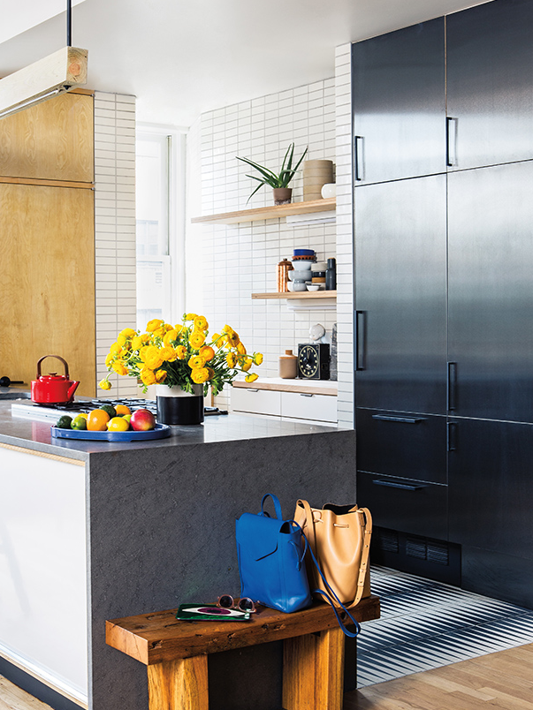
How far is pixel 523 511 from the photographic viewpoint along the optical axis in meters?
4.19

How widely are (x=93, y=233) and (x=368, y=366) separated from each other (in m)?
2.14

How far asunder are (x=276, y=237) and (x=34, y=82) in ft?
10.5

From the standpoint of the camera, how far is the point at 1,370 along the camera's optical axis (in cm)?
577

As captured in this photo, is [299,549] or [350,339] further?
[350,339]

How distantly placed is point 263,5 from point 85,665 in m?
3.16

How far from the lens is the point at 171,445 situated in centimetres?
288

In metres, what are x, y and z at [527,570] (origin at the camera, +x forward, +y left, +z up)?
(4.19, -1.18, -0.98)

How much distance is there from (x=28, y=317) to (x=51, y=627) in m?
3.20

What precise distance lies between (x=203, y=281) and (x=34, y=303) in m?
1.66

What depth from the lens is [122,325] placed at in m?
6.25

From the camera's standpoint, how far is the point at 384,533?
502 cm

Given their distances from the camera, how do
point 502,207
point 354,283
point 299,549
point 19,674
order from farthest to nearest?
point 354,283 → point 502,207 → point 19,674 → point 299,549

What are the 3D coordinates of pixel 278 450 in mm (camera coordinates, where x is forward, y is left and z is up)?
(3129, -42, -322)

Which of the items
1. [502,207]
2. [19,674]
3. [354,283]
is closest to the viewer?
[19,674]

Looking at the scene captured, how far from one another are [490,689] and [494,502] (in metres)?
1.21

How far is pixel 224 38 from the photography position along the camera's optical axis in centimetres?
503

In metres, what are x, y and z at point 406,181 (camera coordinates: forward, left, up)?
(4.78, -0.71, 0.89)

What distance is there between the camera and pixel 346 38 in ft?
16.4

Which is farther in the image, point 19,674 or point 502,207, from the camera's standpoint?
point 502,207

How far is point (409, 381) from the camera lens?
189 inches

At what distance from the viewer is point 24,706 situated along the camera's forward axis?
3103mm
